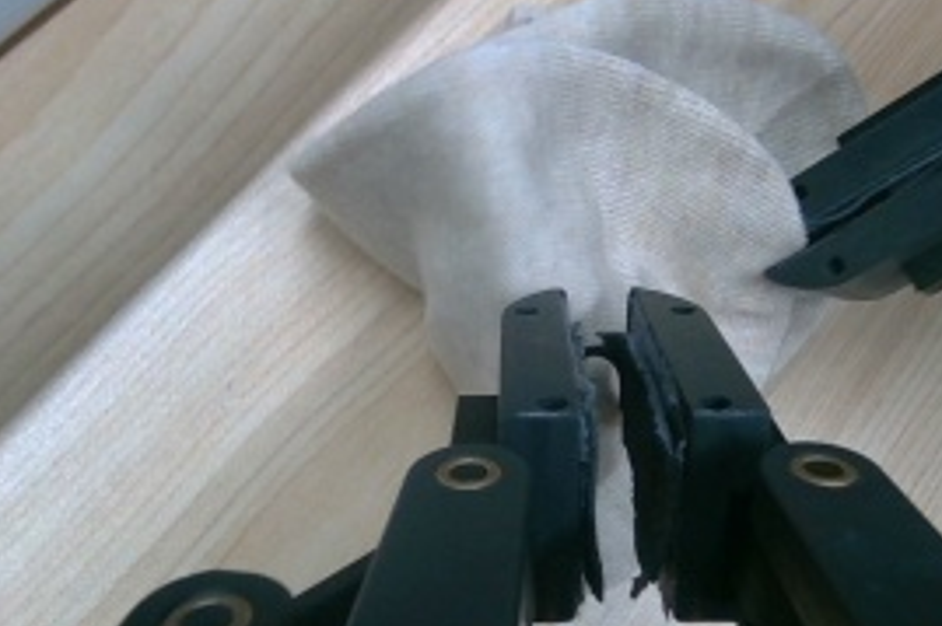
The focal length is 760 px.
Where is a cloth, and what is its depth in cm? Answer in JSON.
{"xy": [576, 162], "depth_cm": 9.9}
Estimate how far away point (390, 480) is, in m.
0.14
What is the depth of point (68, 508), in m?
0.12
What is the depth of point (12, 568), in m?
0.12
